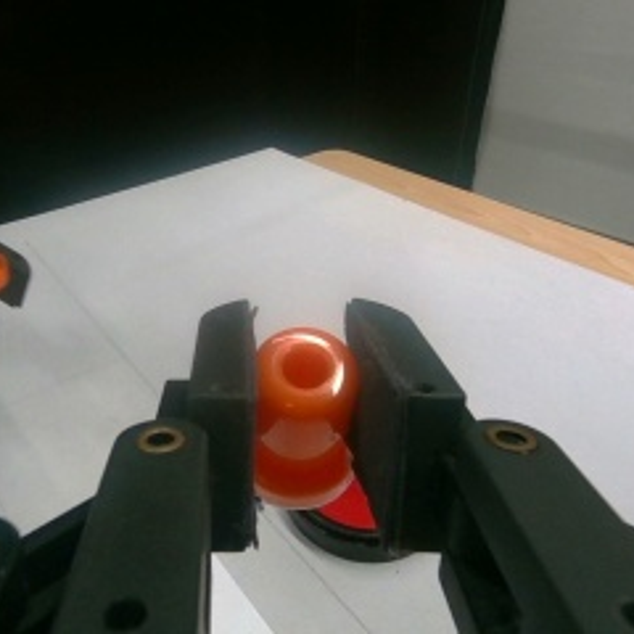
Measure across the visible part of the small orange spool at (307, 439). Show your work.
Actual size ~ 3.0 cm
Edges: (307, 328), (307, 505)
Apparent size = 505 - 328 = 177 px
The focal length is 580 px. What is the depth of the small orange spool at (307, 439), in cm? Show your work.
Distance = focal length * actual size / apparent size = 580 * 3.0 / 177 = 9.8 cm
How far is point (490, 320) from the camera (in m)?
0.355
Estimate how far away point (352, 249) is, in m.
0.444
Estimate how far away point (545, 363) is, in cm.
31.9
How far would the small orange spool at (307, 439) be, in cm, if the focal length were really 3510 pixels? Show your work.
Distance = focal length * actual size / apparent size = 3510 * 3.0 / 177 = 59.5 cm
